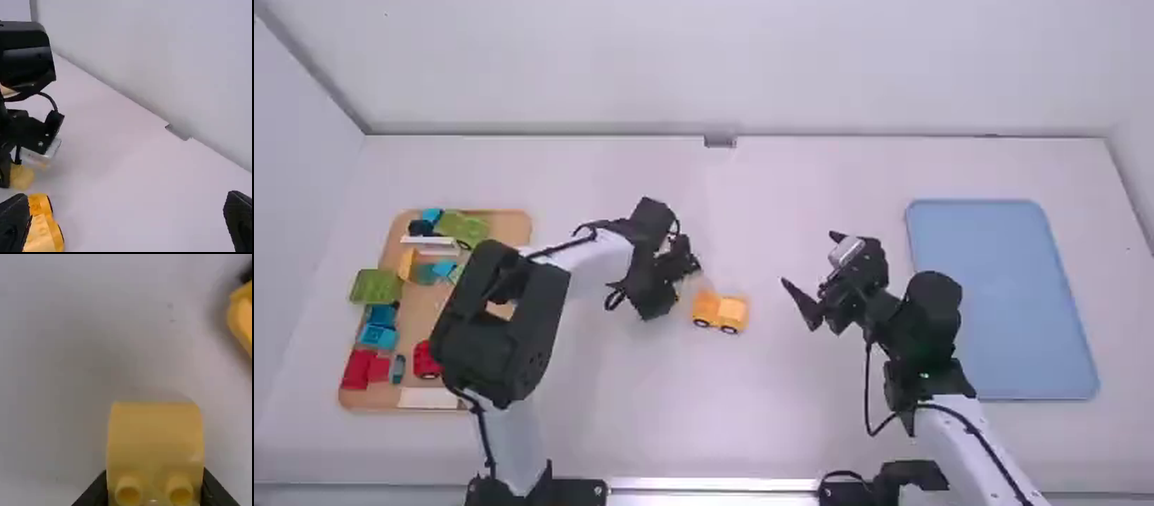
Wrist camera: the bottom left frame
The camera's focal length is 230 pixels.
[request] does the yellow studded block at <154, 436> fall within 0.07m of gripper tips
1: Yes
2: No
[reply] 1
